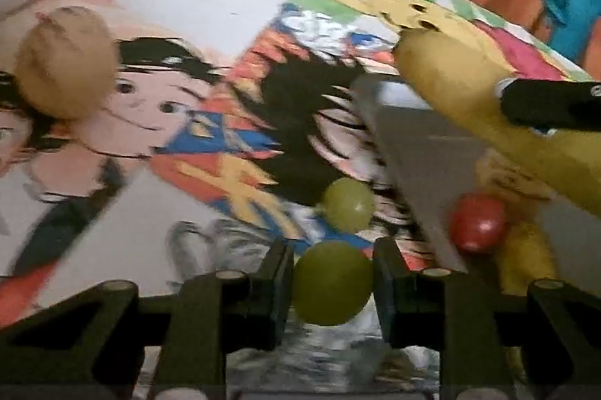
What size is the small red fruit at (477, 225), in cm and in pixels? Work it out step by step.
Actual size ≈ 3.4 cm
Edges: (477, 191), (477, 254)
Size in the image = 254 - 191 = 63 px
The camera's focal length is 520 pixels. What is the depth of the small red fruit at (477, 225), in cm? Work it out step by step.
Distance = focal length · actual size / size in the image = 520 · 3.4 / 63 = 28.1 cm
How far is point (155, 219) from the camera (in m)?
0.201
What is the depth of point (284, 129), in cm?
29.2
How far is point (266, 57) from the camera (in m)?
0.349
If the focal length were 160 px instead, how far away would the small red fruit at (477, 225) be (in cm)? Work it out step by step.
Distance = focal length · actual size / size in the image = 160 · 3.4 / 63 = 8.6 cm
